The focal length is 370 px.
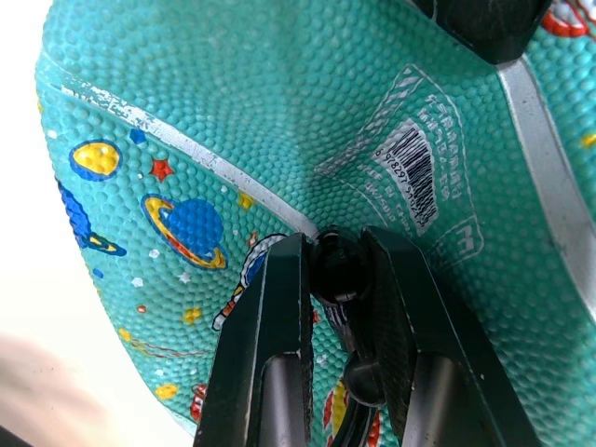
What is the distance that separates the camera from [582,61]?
5.5cm

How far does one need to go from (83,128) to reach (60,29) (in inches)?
0.72

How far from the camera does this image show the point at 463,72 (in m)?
0.067

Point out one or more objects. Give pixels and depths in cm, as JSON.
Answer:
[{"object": "printed barcode label", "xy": [409, 176], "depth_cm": 8.6}]

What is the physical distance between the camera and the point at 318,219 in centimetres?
10.4

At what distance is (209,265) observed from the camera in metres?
0.094

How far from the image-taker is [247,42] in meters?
0.069

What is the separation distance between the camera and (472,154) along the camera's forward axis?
7.0 centimetres

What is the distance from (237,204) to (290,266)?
2.6 cm

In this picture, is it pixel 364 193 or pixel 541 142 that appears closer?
pixel 541 142

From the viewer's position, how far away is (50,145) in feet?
0.244

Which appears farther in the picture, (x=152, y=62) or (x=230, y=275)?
(x=230, y=275)

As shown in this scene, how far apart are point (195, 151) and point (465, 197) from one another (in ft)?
0.199

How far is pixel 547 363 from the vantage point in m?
0.064

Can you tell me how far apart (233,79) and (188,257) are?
44mm

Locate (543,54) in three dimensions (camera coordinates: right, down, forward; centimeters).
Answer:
(3.9, -2.6, 5.8)

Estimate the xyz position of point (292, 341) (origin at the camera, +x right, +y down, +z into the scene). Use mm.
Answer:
(-1, 21, 62)
